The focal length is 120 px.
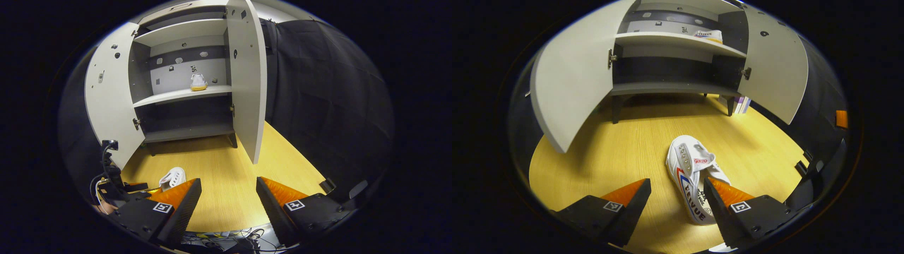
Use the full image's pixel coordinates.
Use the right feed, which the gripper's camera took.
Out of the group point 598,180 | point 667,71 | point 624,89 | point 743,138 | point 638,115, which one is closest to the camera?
point 598,180

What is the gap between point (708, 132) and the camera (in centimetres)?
36.0

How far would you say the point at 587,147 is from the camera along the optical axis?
24.2 centimetres

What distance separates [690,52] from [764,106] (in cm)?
45.2

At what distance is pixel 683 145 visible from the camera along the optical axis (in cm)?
24.4

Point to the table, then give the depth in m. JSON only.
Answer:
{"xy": [621, 148], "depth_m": 0.267}

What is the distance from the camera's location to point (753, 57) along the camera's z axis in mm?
259

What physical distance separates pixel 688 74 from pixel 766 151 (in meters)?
0.53

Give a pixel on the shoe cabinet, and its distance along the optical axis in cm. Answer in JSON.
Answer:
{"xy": [678, 63], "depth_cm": 47.4}

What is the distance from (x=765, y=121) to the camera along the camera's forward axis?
48.9 cm

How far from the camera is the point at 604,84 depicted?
0.20m

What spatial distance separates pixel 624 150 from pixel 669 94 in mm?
463

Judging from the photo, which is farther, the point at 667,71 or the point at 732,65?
the point at 667,71

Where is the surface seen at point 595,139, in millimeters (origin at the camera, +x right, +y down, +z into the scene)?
(-246, 37, 273)

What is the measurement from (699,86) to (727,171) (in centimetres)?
31.1

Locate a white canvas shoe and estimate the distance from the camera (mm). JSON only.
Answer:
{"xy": [692, 176], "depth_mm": 174}

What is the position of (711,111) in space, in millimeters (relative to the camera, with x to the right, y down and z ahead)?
(154, -93, 488)

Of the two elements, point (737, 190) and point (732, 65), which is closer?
point (737, 190)

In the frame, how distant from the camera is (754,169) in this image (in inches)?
9.20

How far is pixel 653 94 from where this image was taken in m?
0.59
